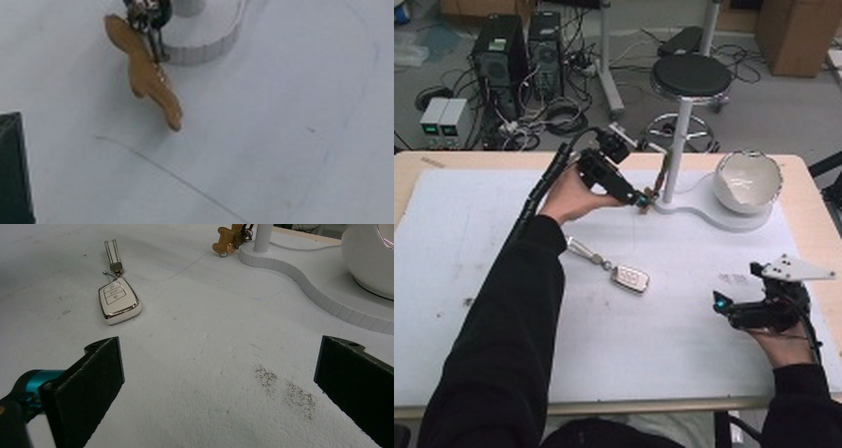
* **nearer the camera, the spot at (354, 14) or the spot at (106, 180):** spot at (106, 180)
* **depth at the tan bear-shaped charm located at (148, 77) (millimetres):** 207
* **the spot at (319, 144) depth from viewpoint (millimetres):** 229
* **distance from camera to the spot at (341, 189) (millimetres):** 222
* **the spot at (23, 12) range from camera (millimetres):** 249
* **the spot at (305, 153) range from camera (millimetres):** 228
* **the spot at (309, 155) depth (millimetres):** 227
